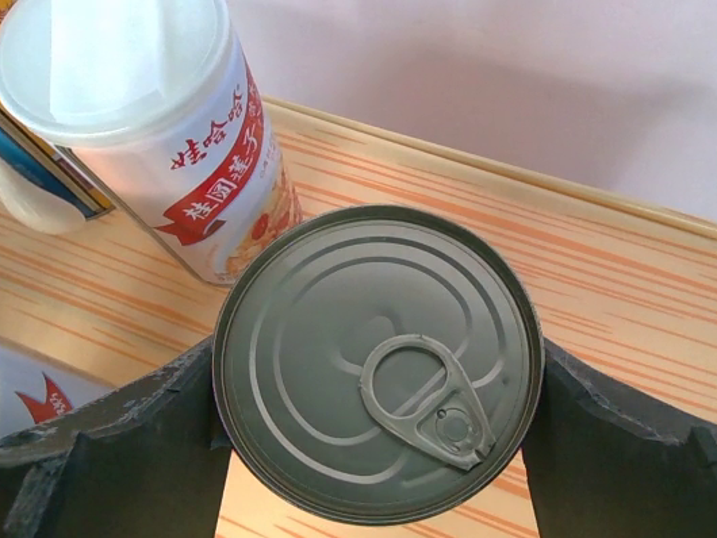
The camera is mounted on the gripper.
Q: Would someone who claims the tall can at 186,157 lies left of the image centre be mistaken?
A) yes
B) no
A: B) no
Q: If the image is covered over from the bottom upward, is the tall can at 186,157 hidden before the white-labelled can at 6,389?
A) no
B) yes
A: A) no
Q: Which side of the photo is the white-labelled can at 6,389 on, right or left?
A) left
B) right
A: A) left
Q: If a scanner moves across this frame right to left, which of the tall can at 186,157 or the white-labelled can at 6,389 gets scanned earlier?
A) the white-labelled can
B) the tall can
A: B) the tall can
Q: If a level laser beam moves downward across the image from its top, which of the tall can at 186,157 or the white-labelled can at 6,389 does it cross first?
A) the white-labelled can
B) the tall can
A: B) the tall can
